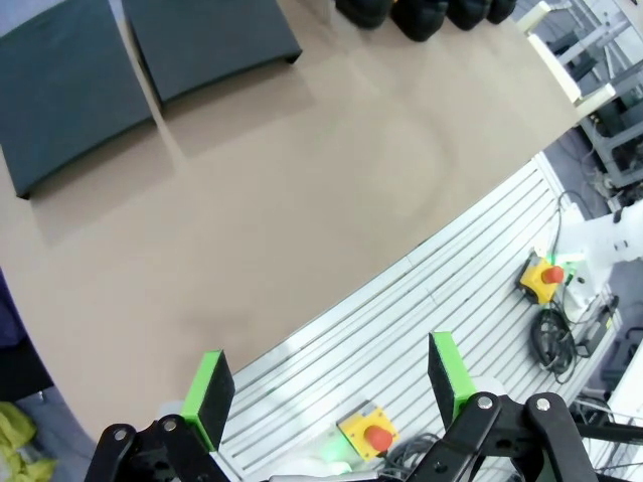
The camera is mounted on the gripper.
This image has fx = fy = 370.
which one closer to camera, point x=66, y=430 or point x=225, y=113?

Going with point x=225, y=113.

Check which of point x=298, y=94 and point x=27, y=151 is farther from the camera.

Looks like point x=298, y=94.

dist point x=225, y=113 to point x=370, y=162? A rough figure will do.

Roughly 23 centimeters.

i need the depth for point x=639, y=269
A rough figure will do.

Depth: 200 centimeters.

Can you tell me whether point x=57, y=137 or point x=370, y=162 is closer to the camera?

Point x=57, y=137 is closest.

